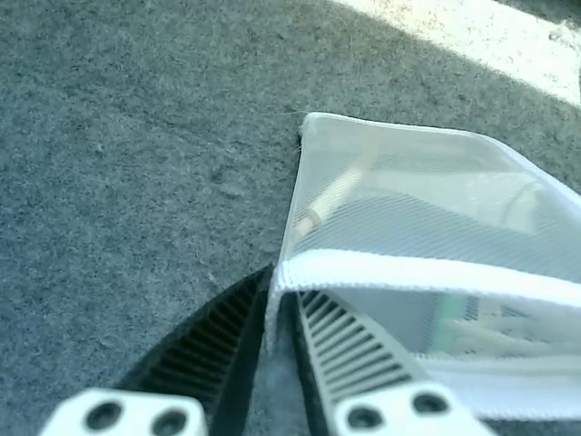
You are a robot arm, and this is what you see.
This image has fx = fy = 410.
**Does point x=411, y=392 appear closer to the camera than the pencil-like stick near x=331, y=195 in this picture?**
Yes

